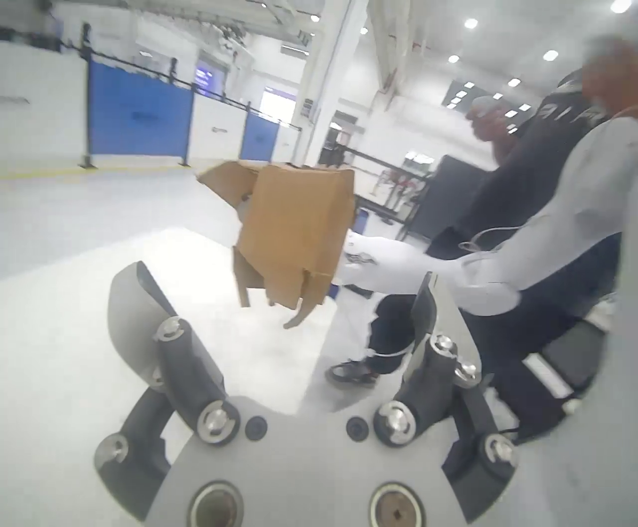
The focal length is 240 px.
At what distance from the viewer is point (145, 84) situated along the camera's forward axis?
2.62 metres

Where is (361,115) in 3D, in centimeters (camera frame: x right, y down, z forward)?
(141.8, -407.0, 646.6)

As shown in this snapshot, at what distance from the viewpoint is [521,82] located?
4726mm

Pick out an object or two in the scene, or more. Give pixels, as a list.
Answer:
- person (549, 198)
- carton (291, 235)

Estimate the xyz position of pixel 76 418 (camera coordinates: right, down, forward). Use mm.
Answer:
(-308, 204, 285)

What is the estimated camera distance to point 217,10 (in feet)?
15.14

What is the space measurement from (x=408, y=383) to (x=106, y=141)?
147.18 inches

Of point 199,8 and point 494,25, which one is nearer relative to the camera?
point 494,25

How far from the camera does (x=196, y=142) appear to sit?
12.094 feet

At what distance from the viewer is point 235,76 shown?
19.183 feet

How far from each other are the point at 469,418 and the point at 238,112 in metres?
4.99

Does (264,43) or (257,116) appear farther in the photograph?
(264,43)

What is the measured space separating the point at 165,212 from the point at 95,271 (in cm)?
221.2

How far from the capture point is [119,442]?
0.06 meters

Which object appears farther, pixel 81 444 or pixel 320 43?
pixel 320 43

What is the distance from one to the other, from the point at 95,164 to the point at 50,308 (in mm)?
3258

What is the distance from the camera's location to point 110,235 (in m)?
1.81

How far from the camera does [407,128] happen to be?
610.6 cm
